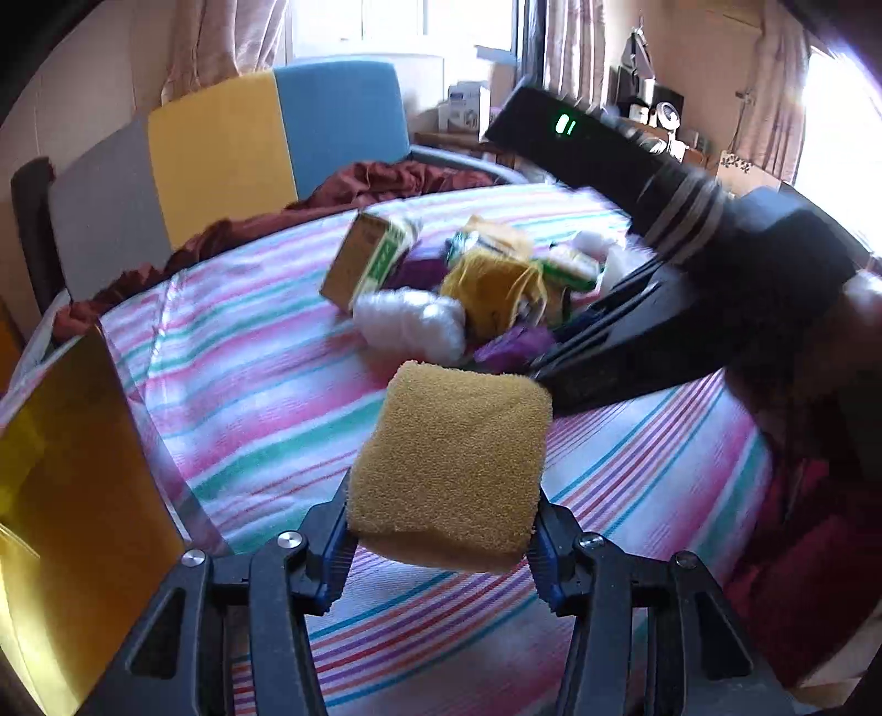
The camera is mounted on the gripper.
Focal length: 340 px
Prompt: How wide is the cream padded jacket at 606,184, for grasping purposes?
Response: Not visible

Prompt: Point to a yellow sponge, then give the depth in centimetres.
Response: 452,468, 9.6 centimetres

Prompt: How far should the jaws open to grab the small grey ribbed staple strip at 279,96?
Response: Not in the image

